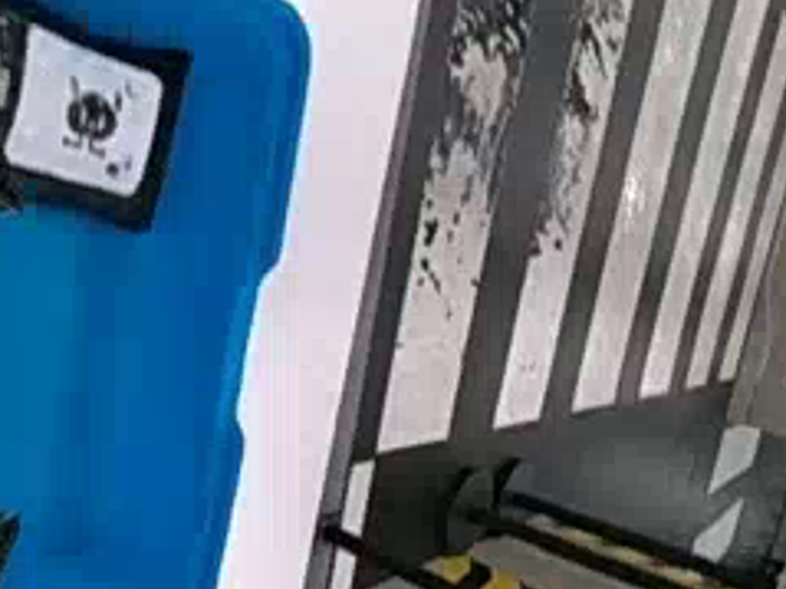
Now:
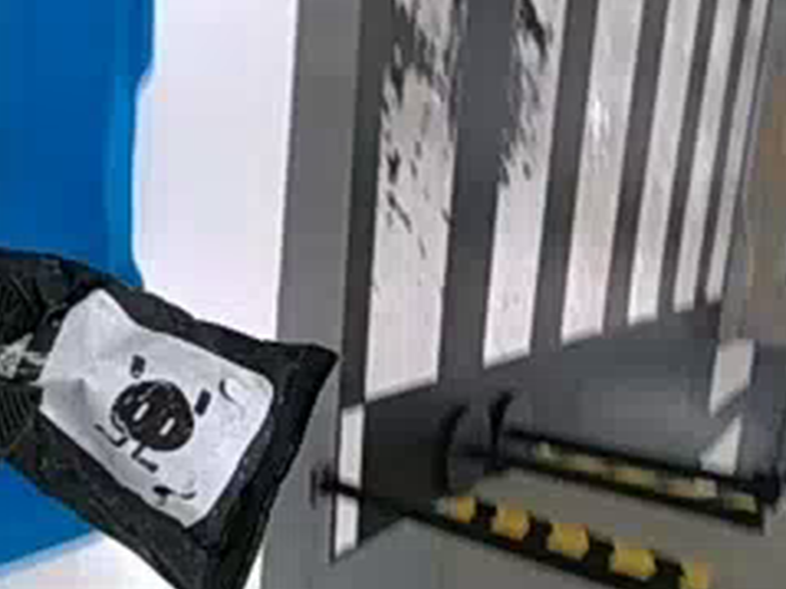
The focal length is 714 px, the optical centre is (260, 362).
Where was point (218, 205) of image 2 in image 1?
[297, 337]
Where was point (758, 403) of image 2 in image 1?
[758, 490]
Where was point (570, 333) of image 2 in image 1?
[581, 404]
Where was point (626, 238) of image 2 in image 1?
[647, 315]
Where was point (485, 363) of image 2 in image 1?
[494, 426]
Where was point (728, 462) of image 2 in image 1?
[721, 547]
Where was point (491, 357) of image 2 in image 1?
[502, 420]
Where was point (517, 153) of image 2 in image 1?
[551, 226]
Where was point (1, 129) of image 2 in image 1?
[133, 286]
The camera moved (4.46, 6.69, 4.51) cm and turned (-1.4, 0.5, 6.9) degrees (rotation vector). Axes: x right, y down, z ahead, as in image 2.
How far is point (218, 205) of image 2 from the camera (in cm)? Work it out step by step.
Same point in image 1: (297, 337)
Lens distortion: small
With the camera's turn undone = (297, 337) rotated by (1.4, -0.5, -6.9) degrees = (286, 316)
Disparity in y = 316 − 205 = 111 px
Pixels from centre = 316 − 362 = -46 px
Depth = (focal length × move down − pixels from centre × move ahead) ÷ disparity = (714 × 6.69 − (-46) × 4.51) ÷ 111 = (4776.66 − (-207.46)) ÷ 111 = 4984.12 ÷ 111 = 44.9 cm
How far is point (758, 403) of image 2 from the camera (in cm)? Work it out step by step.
Same point in image 1: (758, 490)
Lens distortion: small
With the camera's turn undone = (758, 490) rotated by (1.4, -0.5, -6.9) degrees = (758, 412)
Disparity in y = 412 − 403 = 9 px, too small to triangulate
Estimated depth ≈ 781.6 cm
